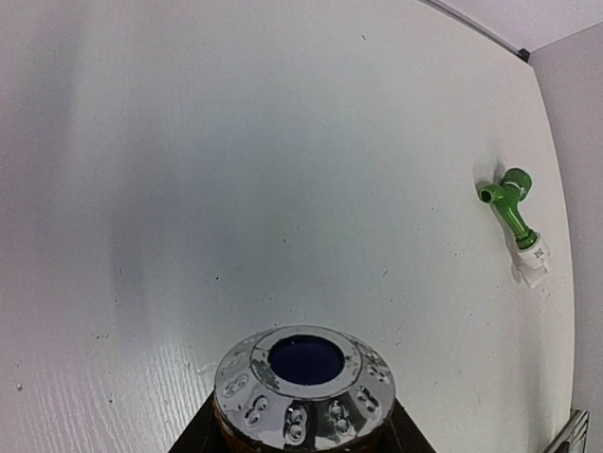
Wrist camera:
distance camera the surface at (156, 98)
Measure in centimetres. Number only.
21.5
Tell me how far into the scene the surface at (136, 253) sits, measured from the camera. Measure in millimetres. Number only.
200
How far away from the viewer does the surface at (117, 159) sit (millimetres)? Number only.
200
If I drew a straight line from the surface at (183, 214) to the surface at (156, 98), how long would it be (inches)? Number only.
3.1
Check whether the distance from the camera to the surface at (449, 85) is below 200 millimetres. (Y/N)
N
